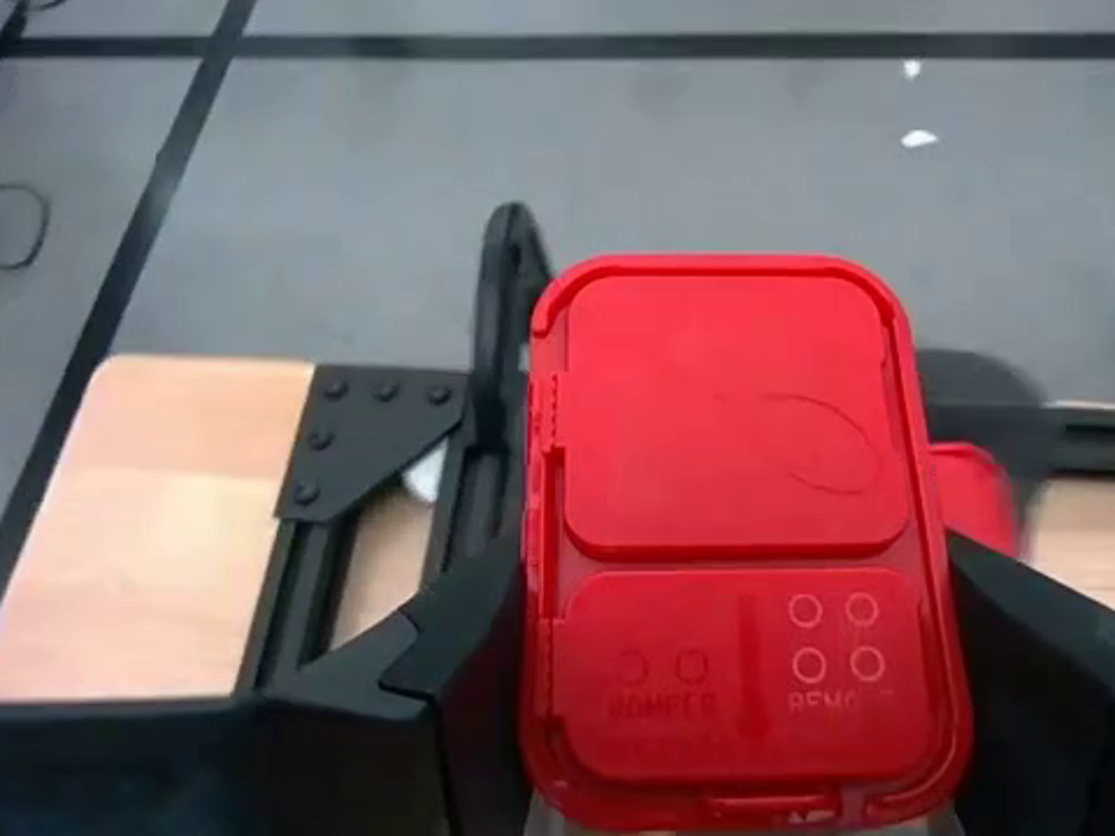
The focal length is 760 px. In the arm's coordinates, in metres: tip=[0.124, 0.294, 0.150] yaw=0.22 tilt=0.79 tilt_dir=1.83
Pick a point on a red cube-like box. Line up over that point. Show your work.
Red cube-like box: at (735, 512)
Spot straight below the gripper: (714, 557)
Gap right in the image ≈ 0.001 m
Gap up in the image ≈ -0.002 m
Image right, in the arm's axes = (cos(yaw), sin(yaw)) = (cos(0.22), sin(0.22)) = (0.976, 0.218)
Image up, in the arm's axes = (-sin(yaw), cos(yaw)) = (-0.218, 0.976)
Move = gap right * image right + gap up * image up = 0.001 * (0.976, 0.218) + (-0.002) * (-0.218, 0.976) = (0.001, -0.002) m
Target = tip + move = (0.124, 0.294) + (0.001, -0.002) = (0.125, 0.292) m
Length of the move = sqrt(0.001^2 + (-0.002)^2) = 0.002 m
Lined up already (within 0.02 m)? 0.002 < 0.02, so yes
